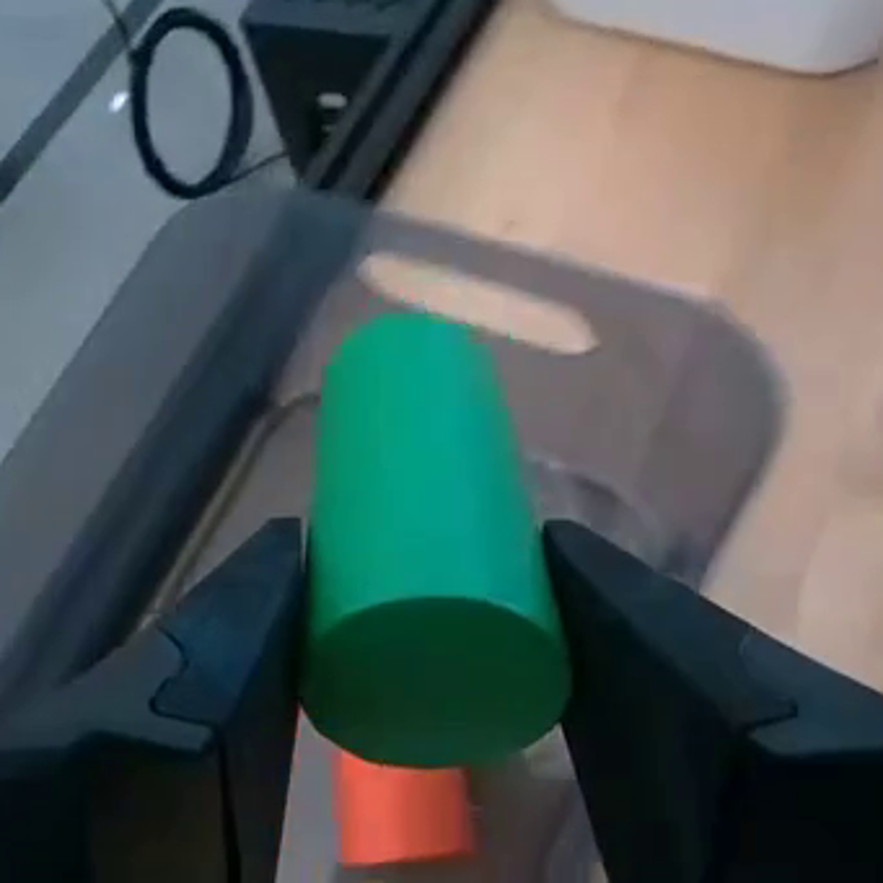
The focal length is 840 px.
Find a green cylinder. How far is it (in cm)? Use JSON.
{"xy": [436, 679], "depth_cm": 8.6}
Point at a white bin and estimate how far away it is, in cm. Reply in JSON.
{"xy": [793, 11], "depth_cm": 26.5}
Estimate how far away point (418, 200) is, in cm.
28.7
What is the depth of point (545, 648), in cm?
8.4
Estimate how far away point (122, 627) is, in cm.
23.0
